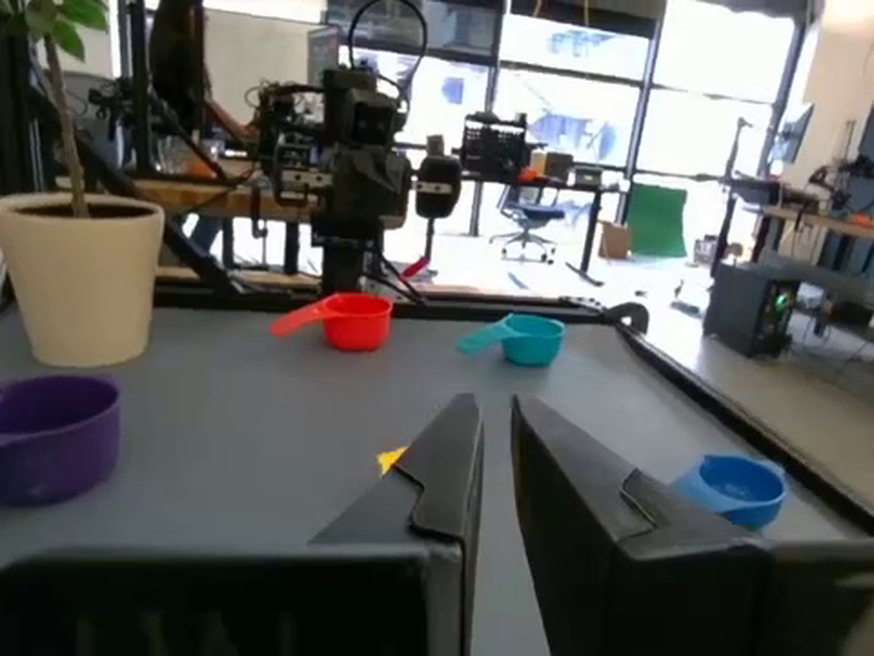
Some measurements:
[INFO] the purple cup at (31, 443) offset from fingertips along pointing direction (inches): 7
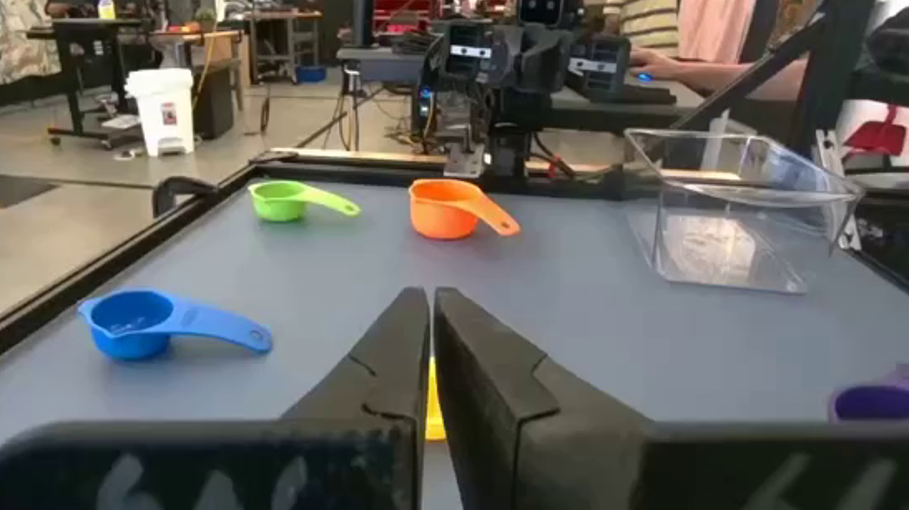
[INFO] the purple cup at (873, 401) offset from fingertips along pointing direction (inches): 7
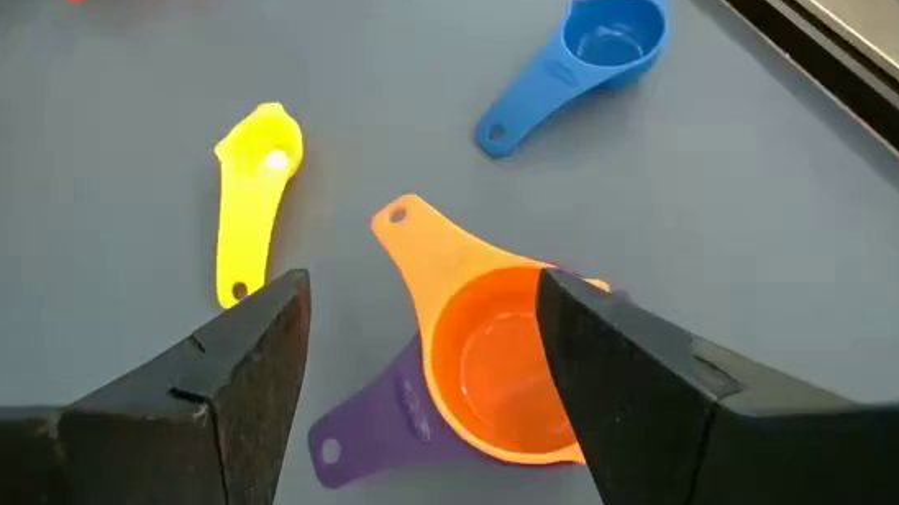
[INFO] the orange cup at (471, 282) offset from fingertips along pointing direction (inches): 4
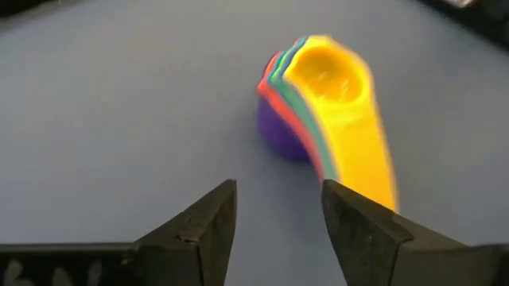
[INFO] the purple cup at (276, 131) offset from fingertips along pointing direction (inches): 4
